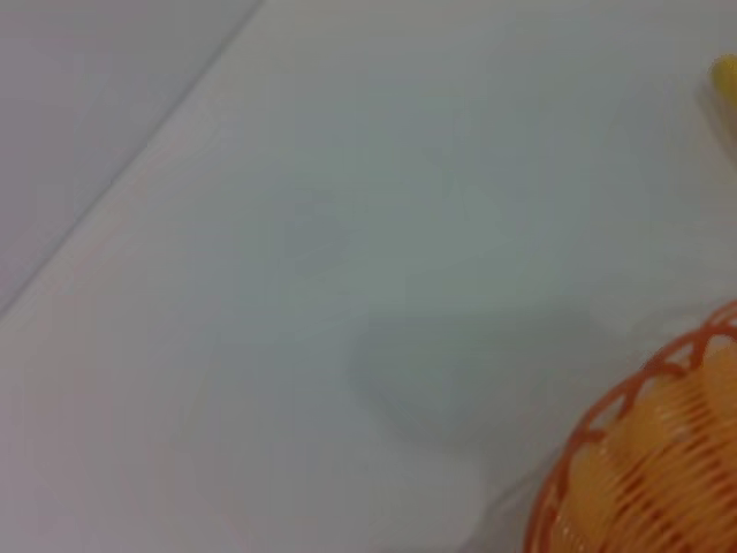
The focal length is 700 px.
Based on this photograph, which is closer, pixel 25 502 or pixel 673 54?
pixel 25 502

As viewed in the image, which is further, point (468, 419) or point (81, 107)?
point (81, 107)

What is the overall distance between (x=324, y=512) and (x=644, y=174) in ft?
0.686

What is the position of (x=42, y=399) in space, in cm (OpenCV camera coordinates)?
(-14.7, 5.5, 32.6)

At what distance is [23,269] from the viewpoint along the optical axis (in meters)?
0.351

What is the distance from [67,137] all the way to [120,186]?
5.1 centimetres

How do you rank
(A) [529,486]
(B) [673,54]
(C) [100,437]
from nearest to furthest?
(A) [529,486]
(C) [100,437]
(B) [673,54]

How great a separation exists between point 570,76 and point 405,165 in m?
0.100

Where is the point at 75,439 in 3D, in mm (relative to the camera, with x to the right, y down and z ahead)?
(-125, 70, 311)

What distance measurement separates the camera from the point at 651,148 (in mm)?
336

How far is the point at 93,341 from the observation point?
339 millimetres

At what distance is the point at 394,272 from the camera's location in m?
0.327

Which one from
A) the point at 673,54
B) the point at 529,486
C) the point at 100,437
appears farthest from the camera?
the point at 673,54

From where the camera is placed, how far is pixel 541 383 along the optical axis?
0.283 meters

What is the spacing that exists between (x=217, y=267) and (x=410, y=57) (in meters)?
0.169

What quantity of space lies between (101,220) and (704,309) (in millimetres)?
297

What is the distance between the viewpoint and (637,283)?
11.76 inches

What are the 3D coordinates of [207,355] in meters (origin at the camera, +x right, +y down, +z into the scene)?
(-0.070, 0.035, 0.322)

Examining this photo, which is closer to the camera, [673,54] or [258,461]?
[258,461]

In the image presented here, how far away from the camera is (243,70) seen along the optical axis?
1.404ft

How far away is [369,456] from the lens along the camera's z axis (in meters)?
0.280

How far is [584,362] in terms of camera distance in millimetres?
284

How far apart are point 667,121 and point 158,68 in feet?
0.857
